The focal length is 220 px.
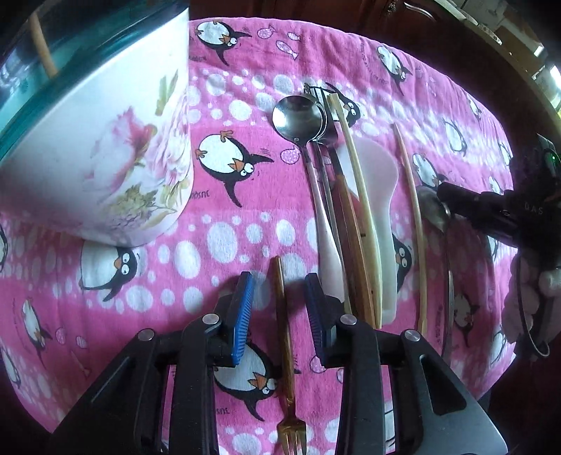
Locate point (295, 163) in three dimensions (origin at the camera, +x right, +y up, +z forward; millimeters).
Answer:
(13, 47, 150)

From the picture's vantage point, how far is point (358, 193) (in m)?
0.144

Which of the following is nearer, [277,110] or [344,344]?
[344,344]

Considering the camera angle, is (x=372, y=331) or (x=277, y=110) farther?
(x=277, y=110)

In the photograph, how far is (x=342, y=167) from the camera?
15.3 centimetres

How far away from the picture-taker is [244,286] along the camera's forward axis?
10.4cm

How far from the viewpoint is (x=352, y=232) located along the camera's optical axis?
0.136 meters

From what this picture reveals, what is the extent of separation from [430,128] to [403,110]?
0.147 ft

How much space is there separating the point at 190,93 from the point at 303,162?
0.392ft

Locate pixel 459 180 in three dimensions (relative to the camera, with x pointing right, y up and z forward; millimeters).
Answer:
(216, 57, 183)

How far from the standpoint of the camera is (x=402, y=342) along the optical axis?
64 mm

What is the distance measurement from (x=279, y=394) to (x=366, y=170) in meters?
0.168

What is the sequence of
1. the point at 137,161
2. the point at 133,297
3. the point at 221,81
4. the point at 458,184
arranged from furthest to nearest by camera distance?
1. the point at 458,184
2. the point at 221,81
3. the point at 133,297
4. the point at 137,161

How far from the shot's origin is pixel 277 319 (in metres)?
0.116

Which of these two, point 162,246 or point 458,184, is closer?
point 162,246

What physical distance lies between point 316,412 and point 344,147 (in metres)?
0.195

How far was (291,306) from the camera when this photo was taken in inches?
4.73

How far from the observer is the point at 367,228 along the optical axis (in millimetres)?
135

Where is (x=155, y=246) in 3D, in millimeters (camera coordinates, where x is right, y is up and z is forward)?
(-76, -11, 119)

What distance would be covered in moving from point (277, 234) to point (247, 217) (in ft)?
0.071

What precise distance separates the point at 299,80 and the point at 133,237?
189 mm

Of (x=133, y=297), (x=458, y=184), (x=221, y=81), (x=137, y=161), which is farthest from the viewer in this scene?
(x=458, y=184)

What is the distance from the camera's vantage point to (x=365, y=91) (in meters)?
0.179
